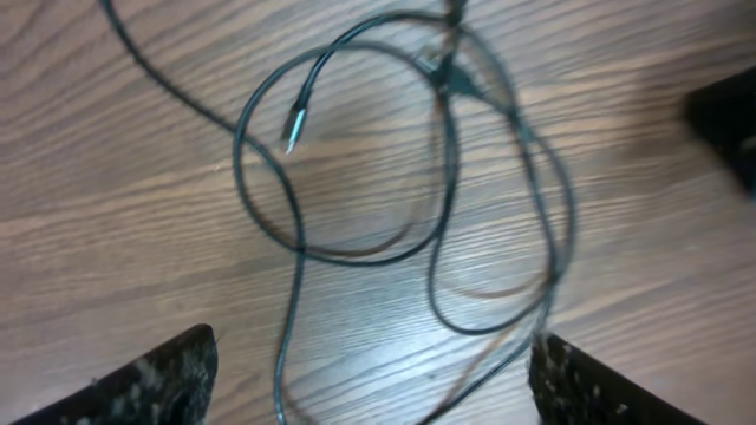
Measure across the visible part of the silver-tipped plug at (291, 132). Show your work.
Physical size: about 2.9 cm
Edge pixels: (285, 150), (300, 108)
Size in pixels = sqrt((300 - 285)^2 + (150 - 108)^2) = 45 px
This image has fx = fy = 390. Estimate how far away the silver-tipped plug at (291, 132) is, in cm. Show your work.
Distance from the camera = focal length * physical size / size in pixels = 390 * 2.9 / 45 = 25.1 cm
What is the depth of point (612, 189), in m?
0.266
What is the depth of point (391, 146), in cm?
25.6
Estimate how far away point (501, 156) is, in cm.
25.8
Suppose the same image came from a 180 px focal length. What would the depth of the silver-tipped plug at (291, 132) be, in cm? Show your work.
Distance from the camera = focal length * physical size / size in pixels = 180 * 2.9 / 45 = 11.6 cm
